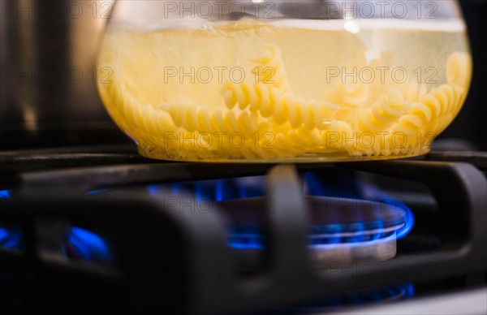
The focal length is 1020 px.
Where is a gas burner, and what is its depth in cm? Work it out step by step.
Pixel: (328, 229)
Opposite edges: (229, 224), (409, 230)
Size in pixels = √((409 − 229)² + (230 − 224)²) = 180 px
Actual size ≈ 8.2 cm
Depth = focal length × actual size ÷ size in pixels = 1020 × 8.2 ÷ 180 = 46.5 cm
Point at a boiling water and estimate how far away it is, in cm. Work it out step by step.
Pixel: (286, 88)
Opposite edges: (101, 91), (467, 84)
Size in pixels = √((467 − 101)² + (91 − 84)²) = 366 px
Actual size ≈ 17.8 cm
Depth = focal length × actual size ÷ size in pixels = 1020 × 17.8 ÷ 366 = 49.6 cm
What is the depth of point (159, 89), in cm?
51.1
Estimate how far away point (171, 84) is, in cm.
50.5
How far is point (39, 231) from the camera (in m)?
0.45
